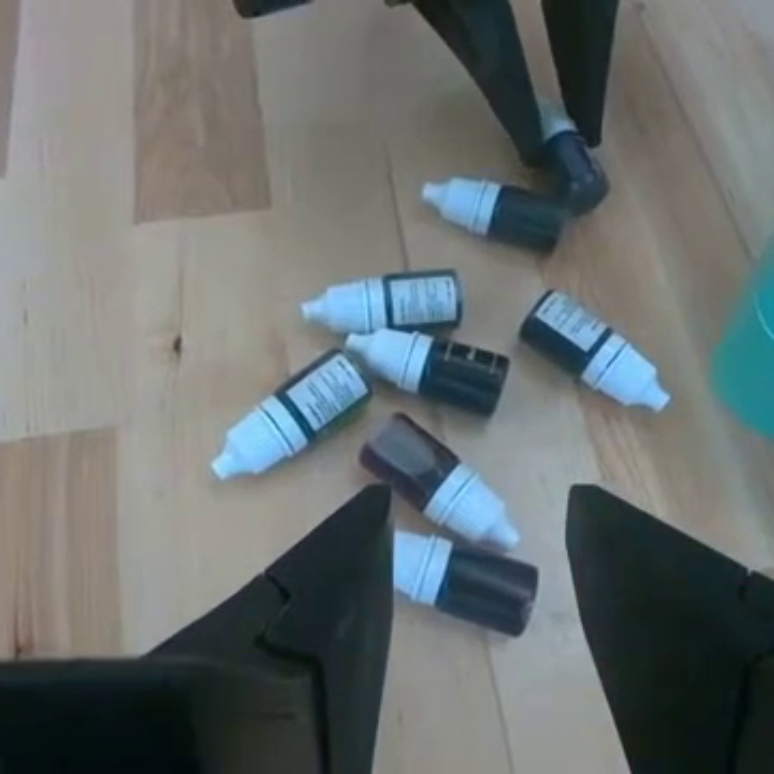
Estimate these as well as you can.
Prompt: Does the end effector have to travel left to line up with the bottle at pixel (564, 332)? Return a boolean.
Response: False

Prompt: How far must the end effector travel sideways and vertically to aim directly at the white cap at pixel (420, 549)? Round it.
Response: 0.01 metres to the left and 0.05 metres down, then it's aligned.

Prompt: How far from the camera would you say the white cap at pixel (420, 549) is? Round it.
Response: Somewhere near 0.18 metres.

Prompt: Would the gripper still be short of the bottle at pixel (564, 332) after advancing 0.2 metres in the direction it points? Return a boolean.
Response: False

